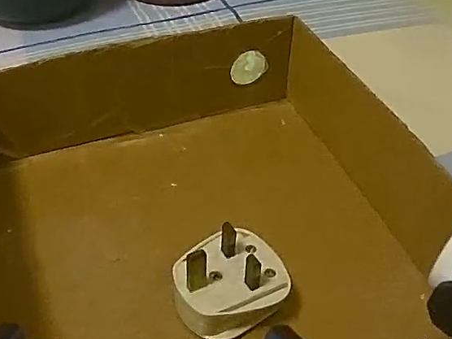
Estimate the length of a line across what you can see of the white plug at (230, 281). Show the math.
Physical span ≈ 5.1 cm
Edge pixels: (182, 319), (271, 250)
Apparent span = sqrt((271 - 182)^2 + (319 - 250)^2) = 113 px
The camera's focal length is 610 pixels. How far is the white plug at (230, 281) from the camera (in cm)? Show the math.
Depth = focal length * physical span / apparent span = 610 * 5.1 / 113 = 27.5 cm
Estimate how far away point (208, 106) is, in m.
0.373
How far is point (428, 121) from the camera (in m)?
0.364
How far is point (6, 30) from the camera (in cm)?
47.8
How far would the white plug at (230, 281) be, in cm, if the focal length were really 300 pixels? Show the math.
Depth = focal length * physical span / apparent span = 300 * 5.1 / 113 = 13.5 cm
